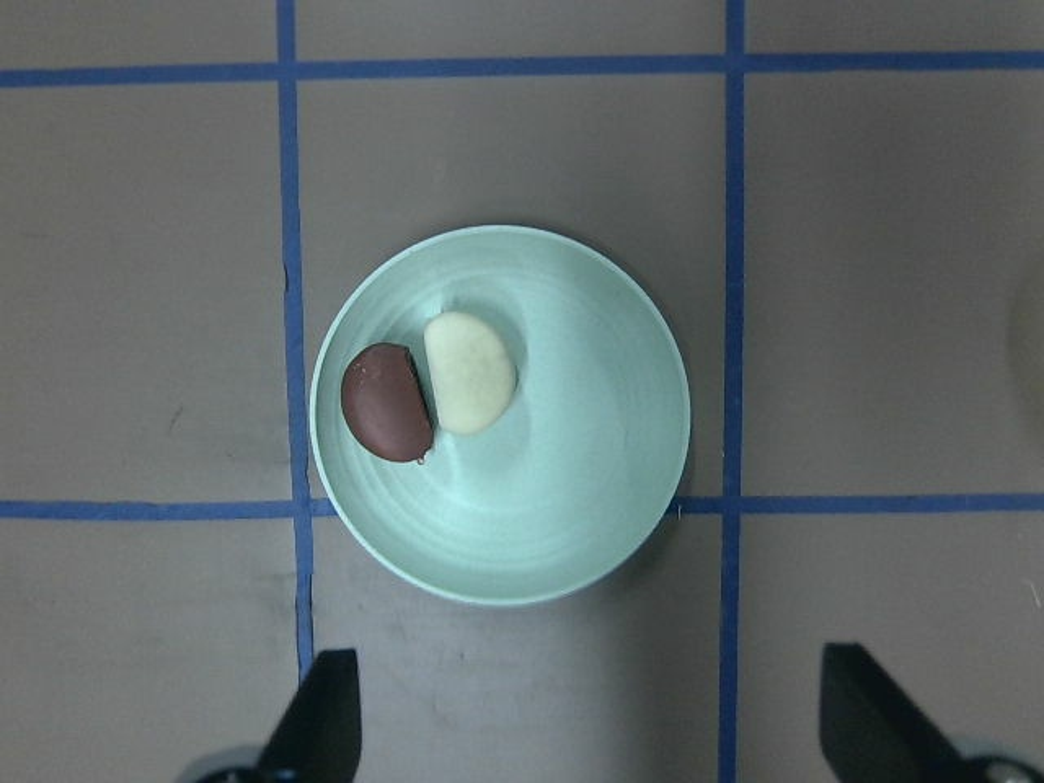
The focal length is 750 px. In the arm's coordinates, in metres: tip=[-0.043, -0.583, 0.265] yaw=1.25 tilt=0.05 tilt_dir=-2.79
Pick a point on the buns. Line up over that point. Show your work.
Buns: pixel (470, 374)
Going straight down, the gripper lands at: (563, 465)
Offset right in the image: about -0.047 m
Offset up in the image: about 0.053 m
Image right, in the arm's axes = (cos(yaw), sin(yaw)) = (cos(1.25), sin(1.25)) = (0.315, 0.949)
Image up, in the arm's axes = (-sin(yaw), cos(yaw)) = (-0.949, 0.315)
Move = offset right * image right + offset up * image up = -0.047 * (0.315, 0.949) + 0.053 * (-0.949, 0.315) = (-0.065, -0.028) m
New position = tip + move = (-0.043, -0.583) + (-0.065, -0.028) = (-0.108, -0.611) m
Distance to move = sqrt((-0.065)^2 + (-0.028)^2) = 0.071 m
Lined up to begin with (within 0.02 m)? 0.071 >= 0.02, so no
